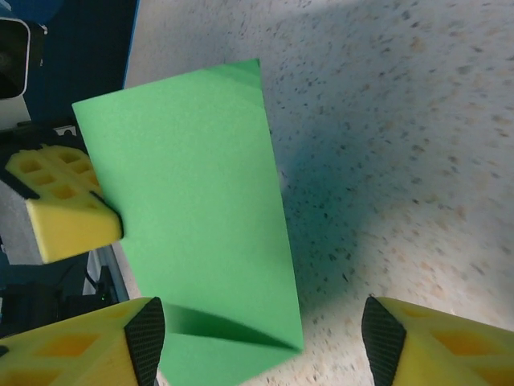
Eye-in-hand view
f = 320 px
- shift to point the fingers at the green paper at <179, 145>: 0.03 m left, then 0.04 m up
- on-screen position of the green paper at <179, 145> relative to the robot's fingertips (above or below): above
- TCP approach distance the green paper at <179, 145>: 0.04 m
